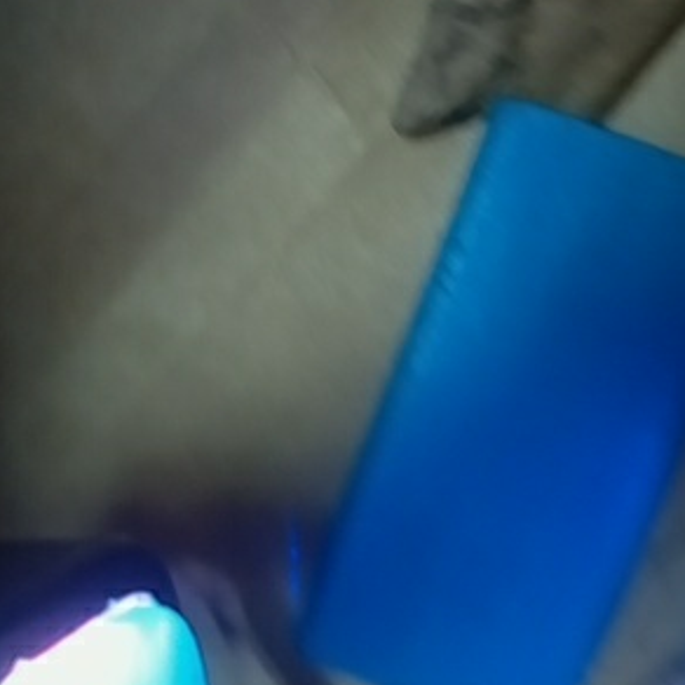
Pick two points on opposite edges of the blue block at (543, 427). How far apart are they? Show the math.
Real size ≈ 2.9 cm
Endpoints: (395, 371), (669, 476)
Apparent size = √((669 − 395)² + (476 − 371)²) = 293 px
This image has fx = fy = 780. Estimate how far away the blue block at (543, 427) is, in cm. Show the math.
Depth = focal length × real size ÷ apparent size = 780 × 2.9 ÷ 293 = 7.7 cm
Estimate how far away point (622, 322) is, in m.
0.076
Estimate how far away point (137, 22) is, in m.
0.080
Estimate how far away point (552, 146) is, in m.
0.075
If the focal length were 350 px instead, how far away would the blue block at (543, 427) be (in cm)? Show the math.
Depth = focal length × real size ÷ apparent size = 350 × 2.9 ÷ 293 = 3.5 cm
